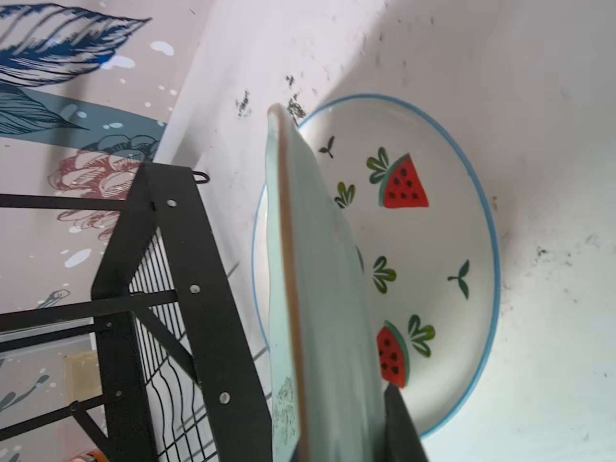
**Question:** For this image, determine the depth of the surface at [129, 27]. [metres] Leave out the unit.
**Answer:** 0.439

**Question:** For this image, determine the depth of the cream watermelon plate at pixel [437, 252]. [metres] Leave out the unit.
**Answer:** 0.172

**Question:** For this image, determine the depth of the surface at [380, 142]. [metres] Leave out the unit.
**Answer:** 0.202

